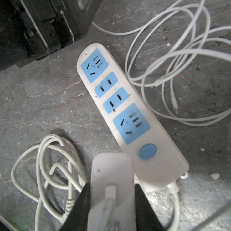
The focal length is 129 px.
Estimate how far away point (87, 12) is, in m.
0.123
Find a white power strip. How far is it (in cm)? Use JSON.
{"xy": [124, 112], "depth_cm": 15.4}
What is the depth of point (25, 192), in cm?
22.6
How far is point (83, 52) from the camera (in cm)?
18.5
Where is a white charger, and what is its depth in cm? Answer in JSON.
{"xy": [111, 169], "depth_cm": 8.7}
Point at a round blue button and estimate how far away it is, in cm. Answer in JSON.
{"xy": [147, 151], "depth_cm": 13.8}
